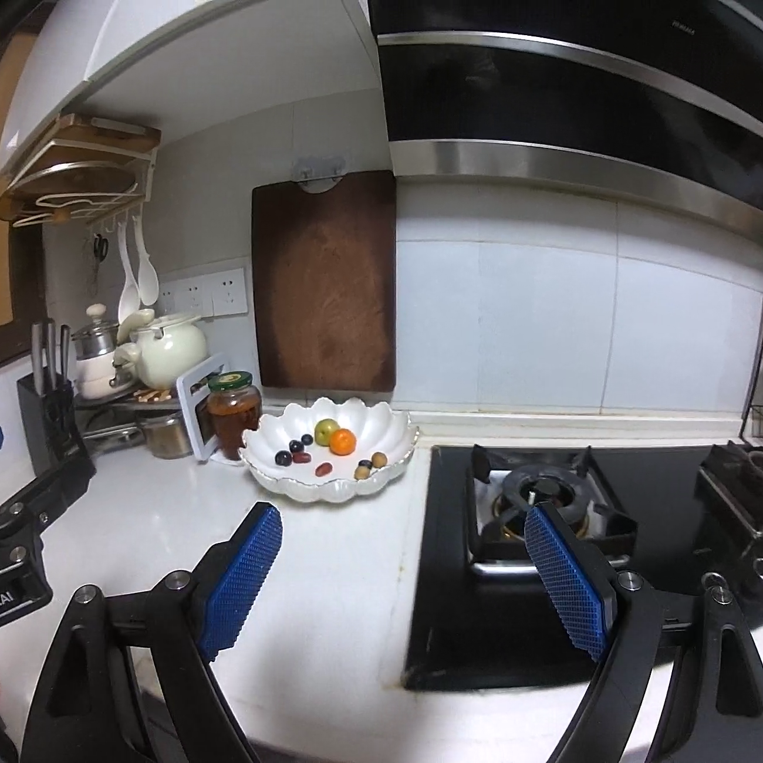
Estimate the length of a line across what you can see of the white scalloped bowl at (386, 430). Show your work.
Physical size: about 27.3 cm
Opposite edges: (239, 450), (413, 450)
Size in the image = 413 - 239 = 174 px
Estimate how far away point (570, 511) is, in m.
0.39
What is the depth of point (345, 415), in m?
0.68
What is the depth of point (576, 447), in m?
0.60
